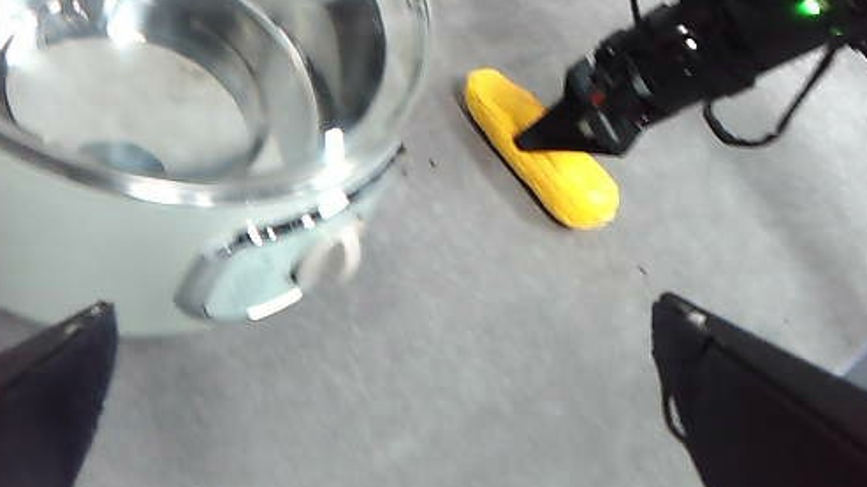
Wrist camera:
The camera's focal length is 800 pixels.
Check whether the lid at pixel (97, 39) sits less than 22 inches away from the jaw tips.
A) Yes
B) No
=> A
